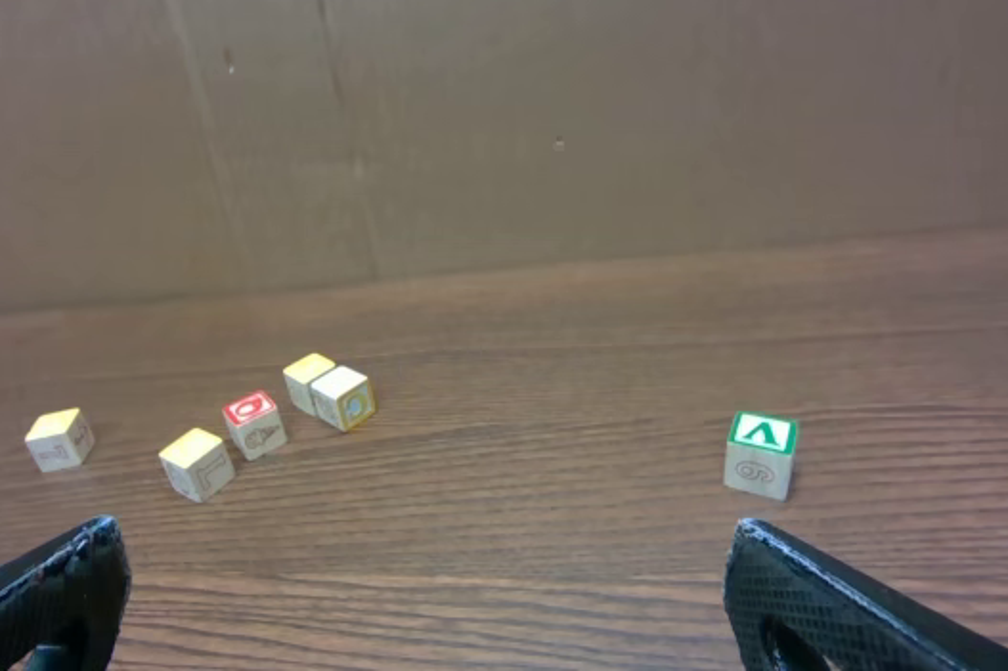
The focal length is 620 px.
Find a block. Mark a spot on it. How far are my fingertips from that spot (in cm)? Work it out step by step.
Where the fingertips would meet: pixel (421, 551), depth ≈ 9.5 cm
Block: pixel (762, 442), depth ≈ 30.9 cm
Ahead = object depth - fingertip depth = 30.9 - 9.5 = 21.4 cm
Right of the fingertips ≈ 17.0 cm
Down from the fingertips ≈ 2.5 cm
Distance = √(ahead² + right² + down²) = √(21.4² + 17.0² + 2.5²) = 27.4 cm
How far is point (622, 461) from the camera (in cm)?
35.7
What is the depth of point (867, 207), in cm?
54.1
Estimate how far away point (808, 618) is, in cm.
7.5
